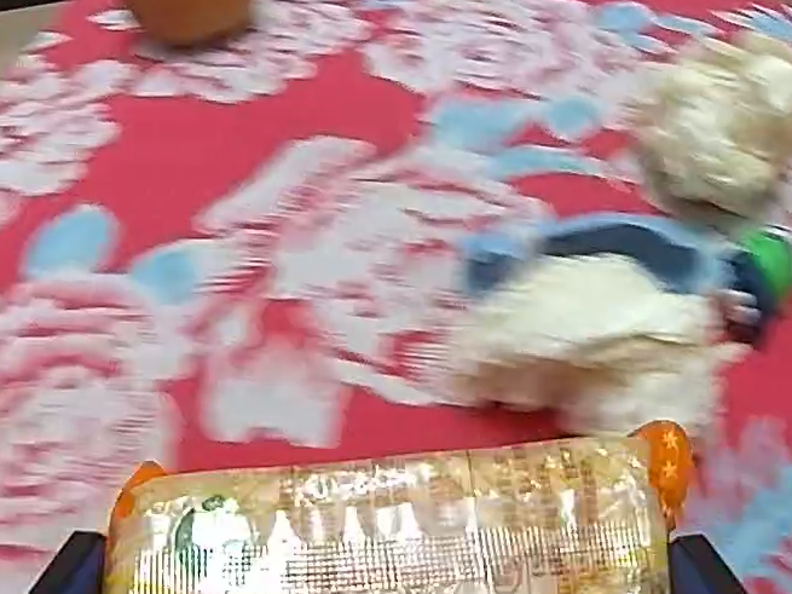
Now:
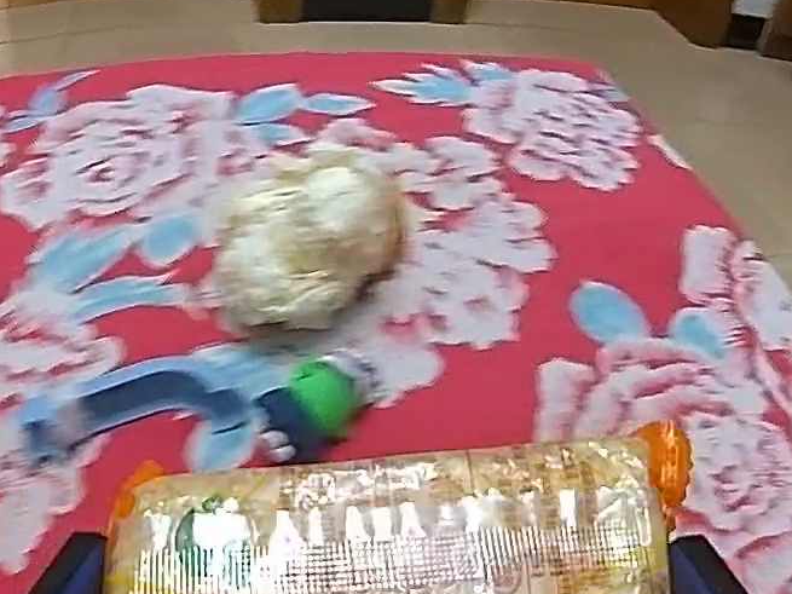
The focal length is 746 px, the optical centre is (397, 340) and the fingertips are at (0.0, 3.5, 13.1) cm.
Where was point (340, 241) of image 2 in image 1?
[786, 123]
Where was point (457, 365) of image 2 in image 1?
out of view
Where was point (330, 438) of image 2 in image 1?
[778, 311]
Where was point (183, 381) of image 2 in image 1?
[642, 234]
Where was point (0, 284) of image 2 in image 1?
[395, 138]
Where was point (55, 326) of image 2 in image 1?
[468, 180]
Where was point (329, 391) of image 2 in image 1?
[780, 262]
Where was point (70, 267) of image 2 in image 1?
[470, 130]
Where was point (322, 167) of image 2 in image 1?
[758, 55]
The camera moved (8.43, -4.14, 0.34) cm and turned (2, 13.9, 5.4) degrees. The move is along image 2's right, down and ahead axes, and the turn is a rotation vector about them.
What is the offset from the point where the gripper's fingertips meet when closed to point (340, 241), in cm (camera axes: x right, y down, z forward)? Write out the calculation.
In image 1: (786, 123)
Lens distortion: too large to triangulate
Depth by eye ~ 23.8 cm
Right of the camera = (x - centre x) * depth / focal length = (340 - 397) * 23.8 / 746 = -1.8 cm
Down from the camera = (y - centre y) * depth / focal length = (241 - 340) * 23.8 / 746 = -3.2 cm
Offset = (right, down, depth) - fingertips = (-1.8, -3.2, 23.8) - (0.0, 3.5, 13.1) = (-1.8, -6.7, 10.7) cm
Between the fingers? no
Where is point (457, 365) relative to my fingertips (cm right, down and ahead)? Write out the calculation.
In image 1: out of view, so can't triangulate
Depth by eye ~ 26.9 cm
Right of the camera = (x - centre x) * depth / focal length = (457 - 397) * 26.9 / 746 = 2.2 cm
Down from the camera = (y - centre y) * depth / focal length = (365 - 340) * 26.9 / 746 = 0.9 cm
Offset = (right, down, depth) - fingertips = (2.2, 0.9, 26.9) - (0.0, 3.5, 13.1) = (2.2, -2.6, 13.8) cm
Between the fingers? no
